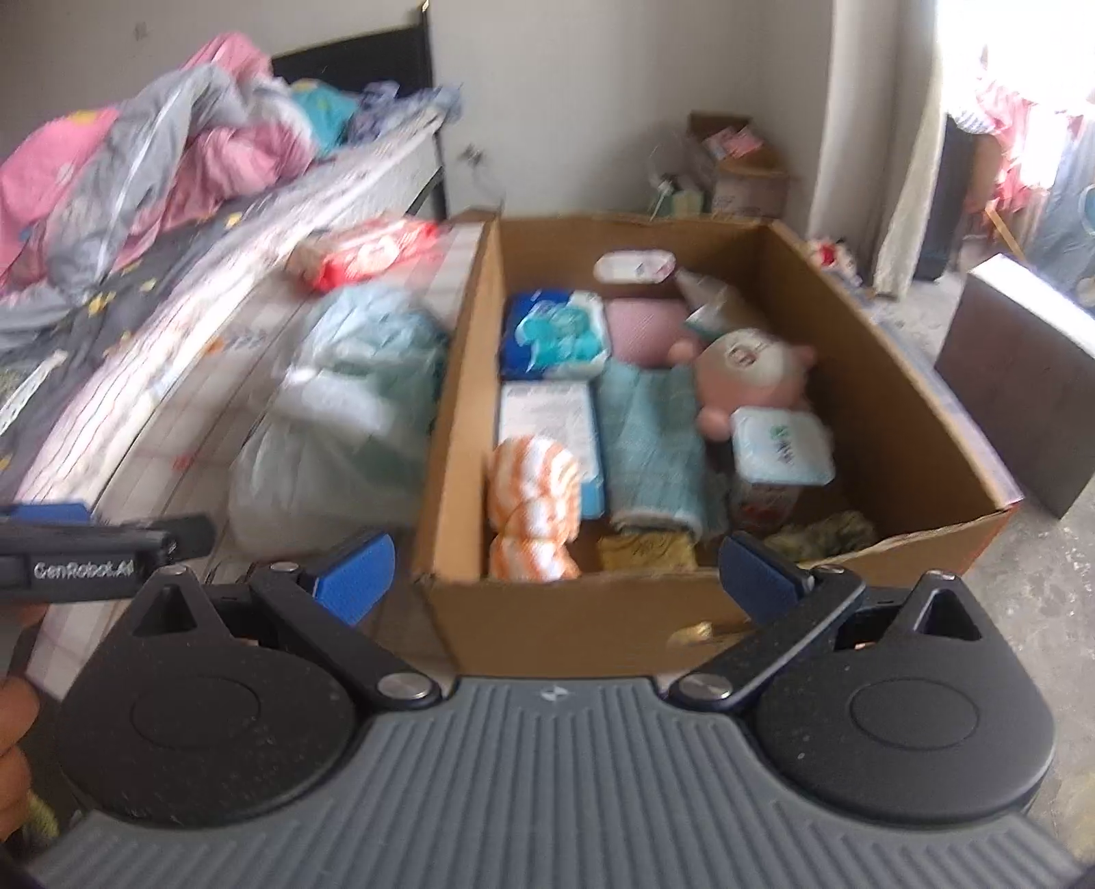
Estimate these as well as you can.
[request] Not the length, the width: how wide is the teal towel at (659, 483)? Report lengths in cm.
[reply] 7 centimetres.
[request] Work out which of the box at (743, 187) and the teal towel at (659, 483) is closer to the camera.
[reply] The teal towel.
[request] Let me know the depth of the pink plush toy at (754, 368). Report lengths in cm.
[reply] 35 centimetres.
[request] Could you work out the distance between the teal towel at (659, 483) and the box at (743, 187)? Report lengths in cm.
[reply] 170 centimetres.
